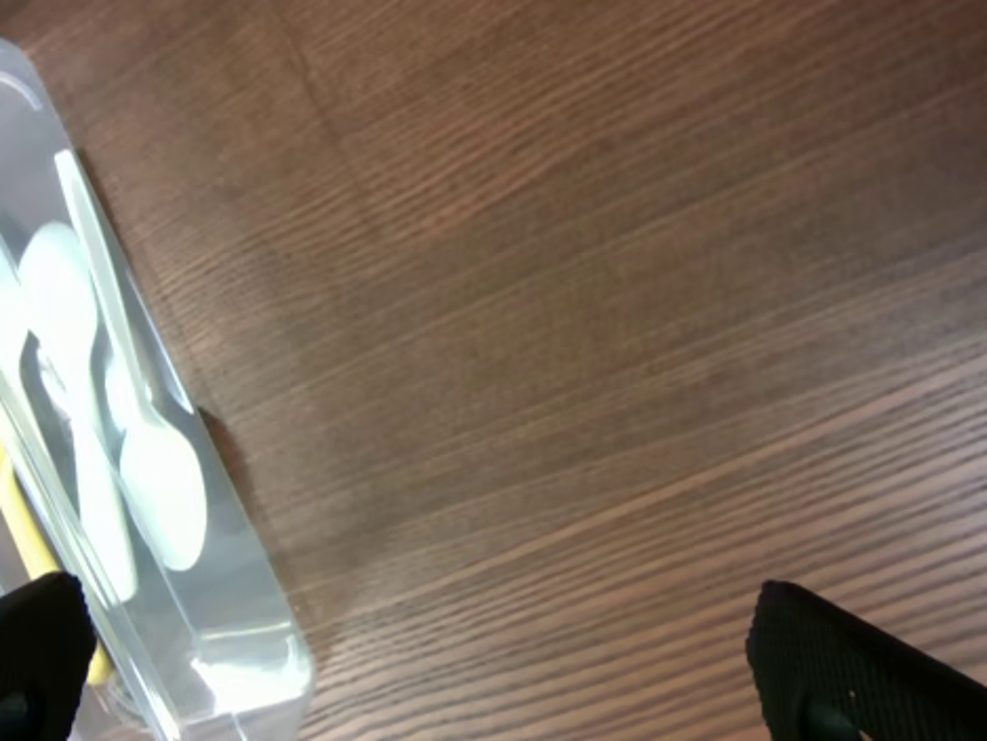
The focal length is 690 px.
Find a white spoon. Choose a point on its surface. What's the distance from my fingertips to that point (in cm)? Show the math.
Where the fingertips would meet: pixel (417, 610), depth ≈ 9.5 cm
White spoon: pixel (53, 270), depth ≈ 27.2 cm
Ahead = object depth − fingertip depth = 27.2 − 9.5 = 17.7 cm
Right of the fingertips ≈ -14.6 cm
Down from the fingertips ≈ -7.0 cm
Distance = √(ahead² + right² + down²) = √(17.7² + (-14.6)² + (-7.0)²) = 24.0 cm
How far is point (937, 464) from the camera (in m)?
0.230
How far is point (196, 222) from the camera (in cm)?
25.9
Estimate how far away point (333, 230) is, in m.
0.250
